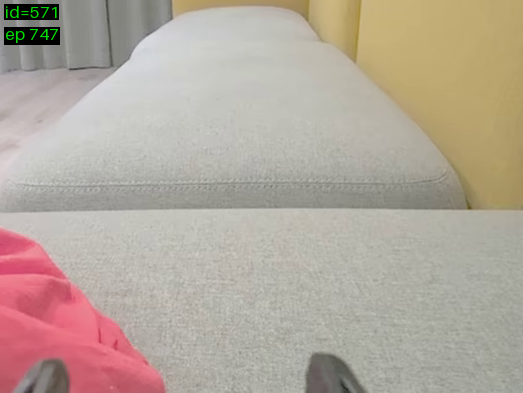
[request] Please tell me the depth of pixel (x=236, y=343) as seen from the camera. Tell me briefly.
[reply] 11.1 inches, roughly.
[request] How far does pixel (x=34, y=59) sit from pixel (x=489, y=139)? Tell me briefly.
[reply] About 144.8 inches.
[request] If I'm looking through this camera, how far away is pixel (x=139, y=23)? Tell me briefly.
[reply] Roughly 151.9 inches.
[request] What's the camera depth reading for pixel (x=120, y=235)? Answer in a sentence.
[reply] The depth is 16.3 inches.
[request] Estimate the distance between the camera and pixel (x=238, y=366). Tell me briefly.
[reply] About 10.4 inches.
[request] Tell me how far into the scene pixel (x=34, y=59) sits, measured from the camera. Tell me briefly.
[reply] 152.9 inches.
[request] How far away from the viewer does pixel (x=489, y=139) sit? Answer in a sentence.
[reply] The depth is 28.6 inches.
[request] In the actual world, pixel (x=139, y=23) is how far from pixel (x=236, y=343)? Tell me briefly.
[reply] Looks like 150.3 inches.
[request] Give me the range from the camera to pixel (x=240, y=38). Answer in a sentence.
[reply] That's 65.9 inches.
